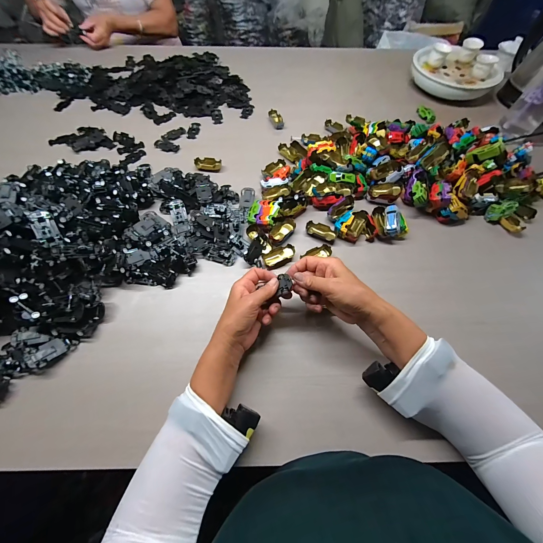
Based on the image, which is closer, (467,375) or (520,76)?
(467,375)

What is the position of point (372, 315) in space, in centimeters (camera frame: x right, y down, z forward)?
(13.3, 5.8, 32.3)

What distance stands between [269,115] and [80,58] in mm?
719

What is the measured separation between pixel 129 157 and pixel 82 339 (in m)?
0.44

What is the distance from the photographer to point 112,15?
85.1 cm

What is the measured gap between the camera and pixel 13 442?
35.0 centimetres

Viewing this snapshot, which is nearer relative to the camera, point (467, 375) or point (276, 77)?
point (467, 375)

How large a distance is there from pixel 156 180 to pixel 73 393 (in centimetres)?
43.1

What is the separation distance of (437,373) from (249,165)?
543 millimetres

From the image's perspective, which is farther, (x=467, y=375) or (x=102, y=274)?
(x=102, y=274)

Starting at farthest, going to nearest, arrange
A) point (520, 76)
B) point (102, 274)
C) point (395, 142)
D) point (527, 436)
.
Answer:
point (520, 76) > point (395, 142) > point (102, 274) > point (527, 436)

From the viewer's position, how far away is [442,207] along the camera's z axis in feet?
1.68

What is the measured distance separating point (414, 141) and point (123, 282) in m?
0.71

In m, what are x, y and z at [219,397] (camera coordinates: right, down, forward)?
(-0.067, 0.162, 0.314)

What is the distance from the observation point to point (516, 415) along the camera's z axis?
0.933ft

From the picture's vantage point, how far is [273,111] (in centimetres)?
68.2

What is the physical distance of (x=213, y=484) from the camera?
287mm

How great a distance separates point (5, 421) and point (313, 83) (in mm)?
1110

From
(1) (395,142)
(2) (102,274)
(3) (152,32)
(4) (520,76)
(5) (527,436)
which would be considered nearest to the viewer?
(5) (527,436)

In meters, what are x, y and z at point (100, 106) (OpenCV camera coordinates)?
(-0.491, -0.473, 0.703)

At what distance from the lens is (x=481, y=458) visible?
29.2 centimetres

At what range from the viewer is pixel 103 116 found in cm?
68.0

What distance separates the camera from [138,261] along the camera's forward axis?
444 millimetres
